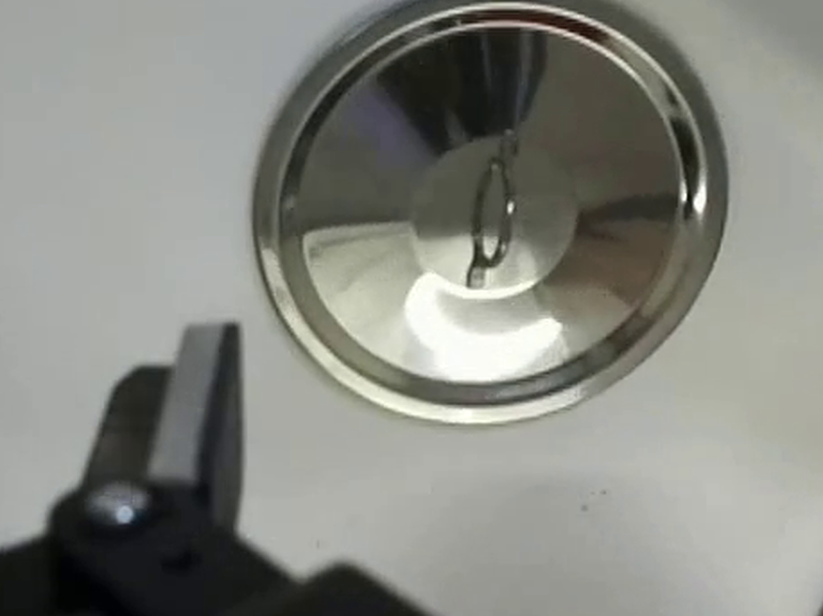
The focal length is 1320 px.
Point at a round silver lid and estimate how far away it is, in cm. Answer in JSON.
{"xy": [486, 206], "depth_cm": 28.1}
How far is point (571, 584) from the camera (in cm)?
32.0
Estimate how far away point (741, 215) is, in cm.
28.7
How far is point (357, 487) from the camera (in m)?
0.306
